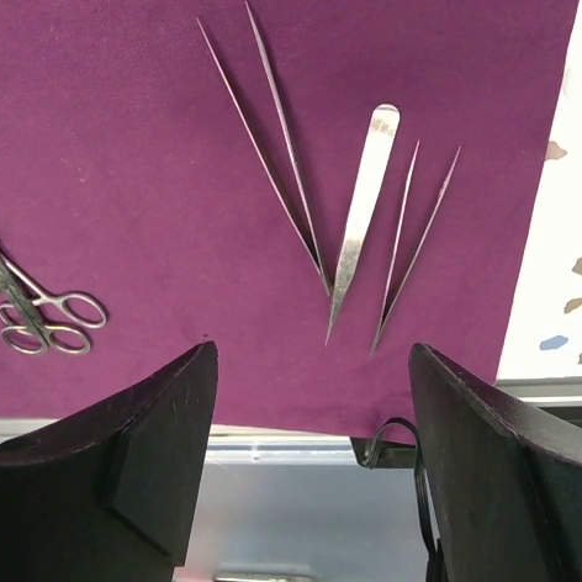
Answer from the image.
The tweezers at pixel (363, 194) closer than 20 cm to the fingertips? Yep.
